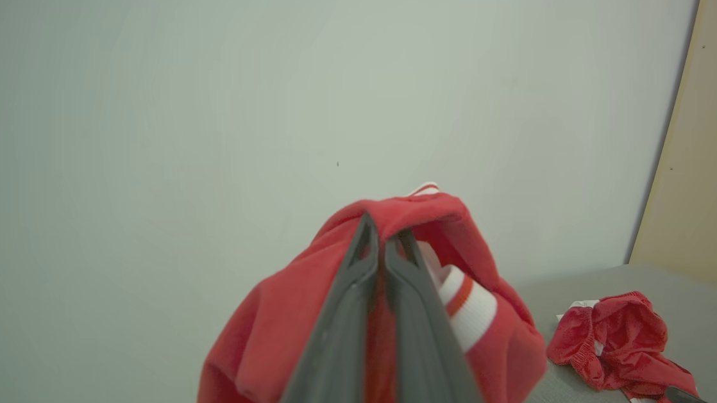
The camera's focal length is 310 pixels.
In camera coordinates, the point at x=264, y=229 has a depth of 22 in.
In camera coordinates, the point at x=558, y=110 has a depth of 32 in.
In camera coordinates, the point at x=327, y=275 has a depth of 4 in.
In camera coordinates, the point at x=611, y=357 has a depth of 16 in.
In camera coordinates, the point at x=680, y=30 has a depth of 38 in.
